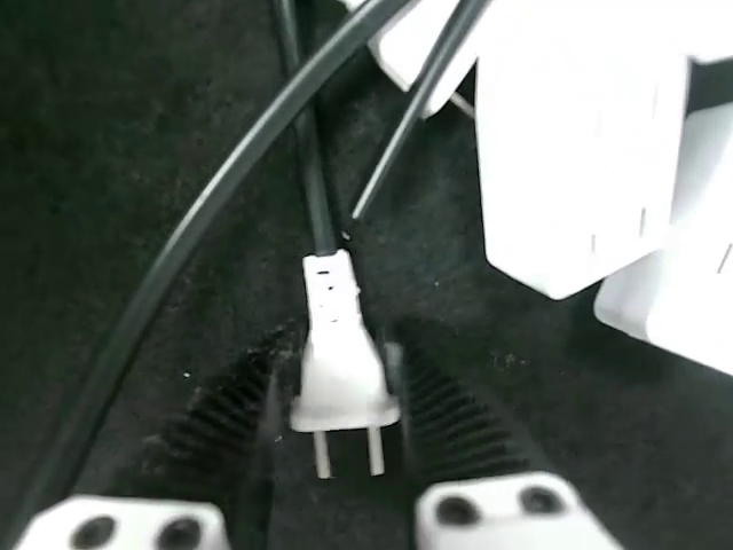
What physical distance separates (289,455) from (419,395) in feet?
0.16

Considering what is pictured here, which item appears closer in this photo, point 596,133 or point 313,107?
point 596,133

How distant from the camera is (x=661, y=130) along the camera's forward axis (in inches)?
3.45

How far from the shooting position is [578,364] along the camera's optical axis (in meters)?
0.13

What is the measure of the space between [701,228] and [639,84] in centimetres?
3.6

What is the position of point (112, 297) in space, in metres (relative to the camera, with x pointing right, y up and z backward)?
(-0.055, -0.007, -0.117)

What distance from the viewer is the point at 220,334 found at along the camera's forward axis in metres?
0.12

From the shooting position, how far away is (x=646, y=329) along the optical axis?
0.11m

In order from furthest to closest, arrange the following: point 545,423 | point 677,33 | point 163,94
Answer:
point 545,423 > point 163,94 > point 677,33

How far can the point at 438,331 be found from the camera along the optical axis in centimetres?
12.5

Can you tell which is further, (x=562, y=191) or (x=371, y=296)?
(x=371, y=296)

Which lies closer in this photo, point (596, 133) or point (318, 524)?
point (596, 133)

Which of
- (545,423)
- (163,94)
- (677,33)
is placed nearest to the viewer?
(677,33)

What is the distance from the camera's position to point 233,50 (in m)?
0.10

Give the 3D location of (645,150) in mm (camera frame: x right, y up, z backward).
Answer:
(48, 20, -88)

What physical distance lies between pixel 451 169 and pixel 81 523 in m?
0.09

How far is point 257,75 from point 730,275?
0.335ft

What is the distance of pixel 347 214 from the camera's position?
0.11 m

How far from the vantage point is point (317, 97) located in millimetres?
106

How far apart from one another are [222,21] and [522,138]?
0.199ft

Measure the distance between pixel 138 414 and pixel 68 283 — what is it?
3.6cm

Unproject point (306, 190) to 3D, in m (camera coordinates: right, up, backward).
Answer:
(-0.011, 0.016, -0.109)

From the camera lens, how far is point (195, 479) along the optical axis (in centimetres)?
8.2
